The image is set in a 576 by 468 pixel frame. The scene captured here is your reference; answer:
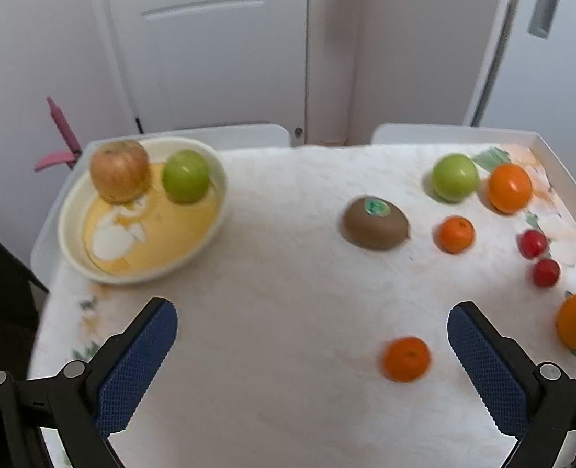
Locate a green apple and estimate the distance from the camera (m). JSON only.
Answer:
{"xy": [187, 176], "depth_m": 0.304}

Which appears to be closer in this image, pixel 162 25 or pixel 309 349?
pixel 309 349

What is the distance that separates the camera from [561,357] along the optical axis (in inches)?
8.14

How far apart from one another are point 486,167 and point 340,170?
205mm

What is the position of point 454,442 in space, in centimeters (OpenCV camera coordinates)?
(12.2, 16.4, 18.5)

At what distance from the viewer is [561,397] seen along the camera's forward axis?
4.8 cm

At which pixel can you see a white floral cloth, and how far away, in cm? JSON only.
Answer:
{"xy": [274, 308], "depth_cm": 26.7}

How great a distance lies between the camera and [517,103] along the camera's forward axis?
15.76 inches

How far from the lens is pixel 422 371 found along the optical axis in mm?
207

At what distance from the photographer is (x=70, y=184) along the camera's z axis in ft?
1.04

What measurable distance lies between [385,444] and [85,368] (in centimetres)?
21.1

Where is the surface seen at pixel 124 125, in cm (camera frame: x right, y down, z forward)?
(-73.4, -46.2, 124.4)

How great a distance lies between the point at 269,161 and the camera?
376 millimetres

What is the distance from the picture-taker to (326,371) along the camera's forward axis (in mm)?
232

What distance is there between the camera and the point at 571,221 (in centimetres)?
29.7

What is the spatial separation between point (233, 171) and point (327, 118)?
1.06m

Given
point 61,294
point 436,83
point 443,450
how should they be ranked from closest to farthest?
point 443,450, point 61,294, point 436,83

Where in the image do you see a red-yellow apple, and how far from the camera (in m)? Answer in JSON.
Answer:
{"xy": [119, 169], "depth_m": 0.291}

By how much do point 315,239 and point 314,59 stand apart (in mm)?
1024

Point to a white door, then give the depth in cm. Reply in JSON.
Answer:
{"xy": [211, 4], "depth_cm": 89.4}

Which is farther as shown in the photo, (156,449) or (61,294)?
(61,294)

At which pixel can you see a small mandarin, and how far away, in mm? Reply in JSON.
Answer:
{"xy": [454, 234], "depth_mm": 276}

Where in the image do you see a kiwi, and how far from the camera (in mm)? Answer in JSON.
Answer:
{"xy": [375, 223], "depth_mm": 277}
